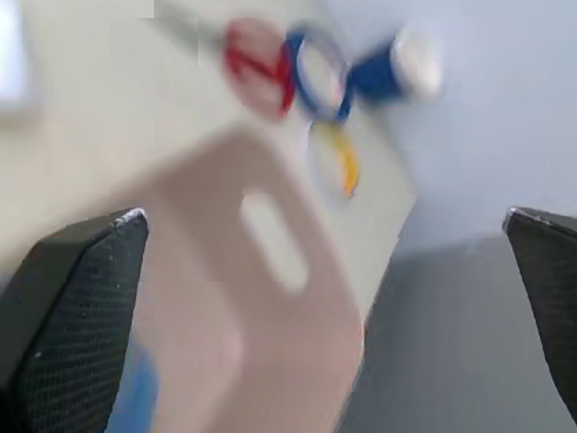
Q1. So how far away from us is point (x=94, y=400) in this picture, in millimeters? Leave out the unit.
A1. 78

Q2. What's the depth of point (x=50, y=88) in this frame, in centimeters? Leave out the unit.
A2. 29.0

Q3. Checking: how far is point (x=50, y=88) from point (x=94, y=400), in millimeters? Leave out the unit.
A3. 255

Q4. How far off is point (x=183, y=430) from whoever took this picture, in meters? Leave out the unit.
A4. 0.307

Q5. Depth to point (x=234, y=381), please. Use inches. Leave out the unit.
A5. 13.4

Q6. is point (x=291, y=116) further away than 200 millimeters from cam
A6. Yes.

